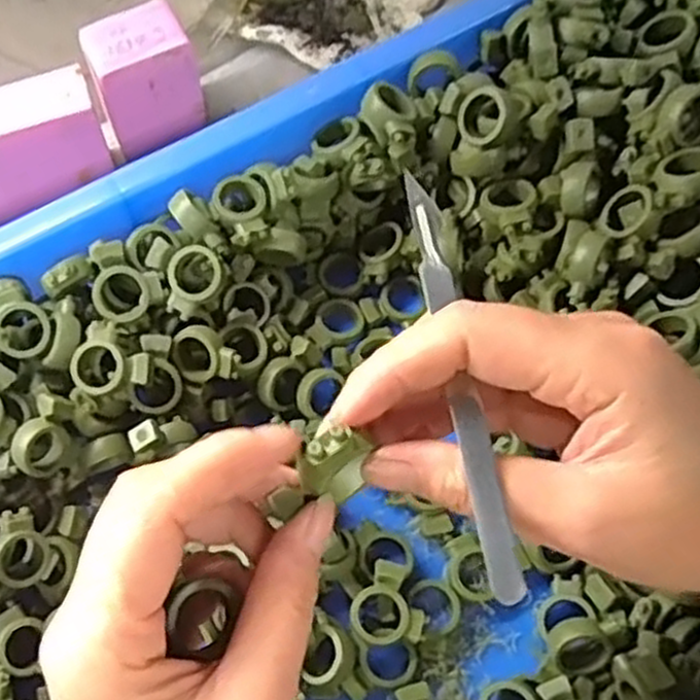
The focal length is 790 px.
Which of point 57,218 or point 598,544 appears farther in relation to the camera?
point 57,218

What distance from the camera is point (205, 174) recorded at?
0.404 meters

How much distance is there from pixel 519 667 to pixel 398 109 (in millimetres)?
275

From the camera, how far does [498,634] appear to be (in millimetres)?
371

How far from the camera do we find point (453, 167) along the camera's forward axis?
16.41 inches

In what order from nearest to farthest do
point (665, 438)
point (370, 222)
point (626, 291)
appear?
point (665, 438)
point (626, 291)
point (370, 222)

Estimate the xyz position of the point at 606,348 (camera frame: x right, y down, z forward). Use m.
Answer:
(0.067, 0.001, 0.220)

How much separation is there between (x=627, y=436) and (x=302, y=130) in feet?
0.840

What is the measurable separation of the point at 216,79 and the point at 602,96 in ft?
0.777

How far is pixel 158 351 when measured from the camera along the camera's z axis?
375 mm

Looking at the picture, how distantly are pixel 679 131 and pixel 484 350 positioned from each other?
0.755ft

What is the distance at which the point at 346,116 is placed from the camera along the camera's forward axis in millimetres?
422

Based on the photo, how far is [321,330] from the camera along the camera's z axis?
0.424 meters

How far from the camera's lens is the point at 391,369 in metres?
0.232

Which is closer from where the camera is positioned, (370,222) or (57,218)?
(57,218)

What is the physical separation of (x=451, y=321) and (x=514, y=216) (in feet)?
0.617

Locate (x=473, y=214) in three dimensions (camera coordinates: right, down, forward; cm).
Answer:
(6.0, -6.6, 42.3)

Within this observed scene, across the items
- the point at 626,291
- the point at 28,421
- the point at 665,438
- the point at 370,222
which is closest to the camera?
the point at 665,438

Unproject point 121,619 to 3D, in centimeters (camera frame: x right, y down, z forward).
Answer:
(-5.9, 6.9, 19.2)

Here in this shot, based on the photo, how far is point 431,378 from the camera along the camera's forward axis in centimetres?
23.1

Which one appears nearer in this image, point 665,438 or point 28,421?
point 665,438

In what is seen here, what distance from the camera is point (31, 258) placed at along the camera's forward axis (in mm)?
385

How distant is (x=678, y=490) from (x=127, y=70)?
35.4cm
